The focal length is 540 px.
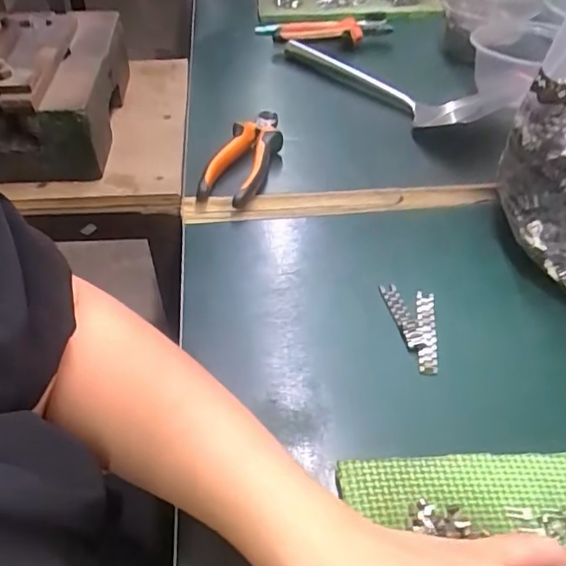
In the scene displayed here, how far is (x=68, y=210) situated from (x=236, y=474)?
1.316ft

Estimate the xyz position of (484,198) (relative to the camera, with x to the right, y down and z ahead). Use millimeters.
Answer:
(189, -78, 533)

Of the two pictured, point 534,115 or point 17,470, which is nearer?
point 17,470

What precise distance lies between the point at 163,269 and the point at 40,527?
39.0cm

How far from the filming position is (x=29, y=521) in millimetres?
195

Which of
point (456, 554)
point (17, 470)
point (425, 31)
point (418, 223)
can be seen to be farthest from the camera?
point (425, 31)

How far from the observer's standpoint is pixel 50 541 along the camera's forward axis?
0.20 m

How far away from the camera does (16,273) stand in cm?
24.9

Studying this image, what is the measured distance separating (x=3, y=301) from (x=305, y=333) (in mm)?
225

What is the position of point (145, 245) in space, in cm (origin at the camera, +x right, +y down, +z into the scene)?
(-14.8, -3.9, 56.8)

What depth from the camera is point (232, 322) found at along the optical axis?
417 mm

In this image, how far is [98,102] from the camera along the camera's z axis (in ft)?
1.88

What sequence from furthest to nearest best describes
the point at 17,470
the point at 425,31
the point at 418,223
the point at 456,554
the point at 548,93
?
the point at 425,31, the point at 418,223, the point at 548,93, the point at 456,554, the point at 17,470

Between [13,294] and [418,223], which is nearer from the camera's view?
[13,294]

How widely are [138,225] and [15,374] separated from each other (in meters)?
0.35

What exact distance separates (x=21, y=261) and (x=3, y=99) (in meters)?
0.31

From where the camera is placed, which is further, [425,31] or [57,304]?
[425,31]

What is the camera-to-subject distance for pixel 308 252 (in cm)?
46.9

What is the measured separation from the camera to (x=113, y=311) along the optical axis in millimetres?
300

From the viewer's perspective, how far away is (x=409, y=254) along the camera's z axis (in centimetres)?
46.2

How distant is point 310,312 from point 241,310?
0.178 feet

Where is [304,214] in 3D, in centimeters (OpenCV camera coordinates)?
(1.8, -6.3, 50.9)

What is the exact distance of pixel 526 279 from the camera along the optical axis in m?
0.45
